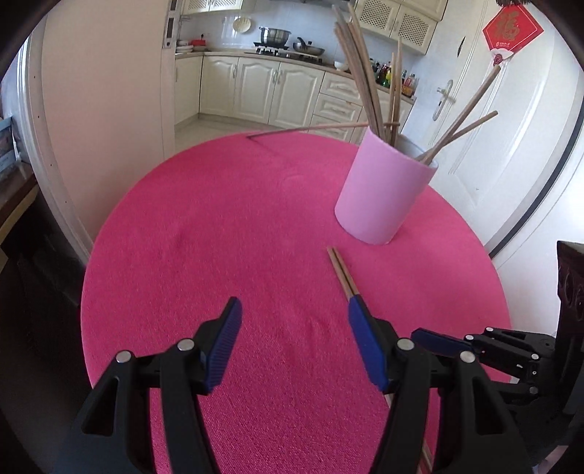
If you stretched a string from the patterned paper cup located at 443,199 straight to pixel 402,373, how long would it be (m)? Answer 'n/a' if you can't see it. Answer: n/a
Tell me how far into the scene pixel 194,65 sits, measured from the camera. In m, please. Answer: 1.405
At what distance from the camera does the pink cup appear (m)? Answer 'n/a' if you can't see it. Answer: 0.199
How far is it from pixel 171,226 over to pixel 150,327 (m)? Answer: 0.095
